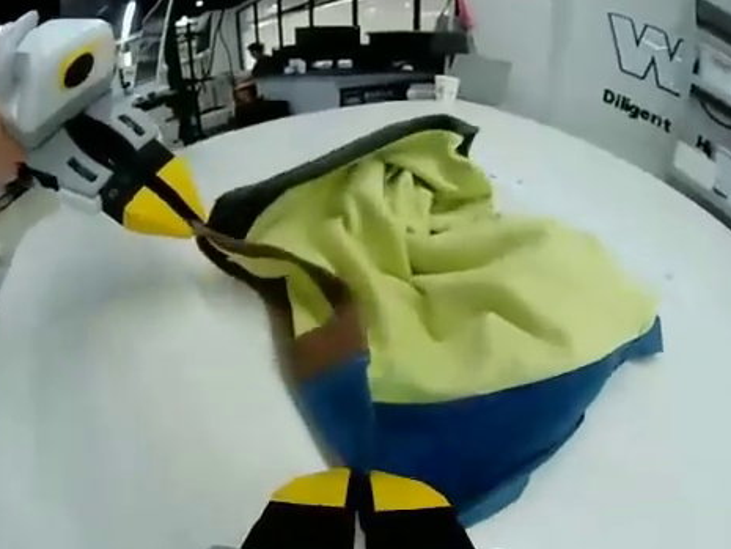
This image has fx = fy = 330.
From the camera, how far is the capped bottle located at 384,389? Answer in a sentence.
I can't find the capped bottle in this picture.
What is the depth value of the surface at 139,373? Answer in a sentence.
It's 15.4 centimeters away.
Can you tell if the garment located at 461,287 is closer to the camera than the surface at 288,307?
yes
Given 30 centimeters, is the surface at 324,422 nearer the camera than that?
yes
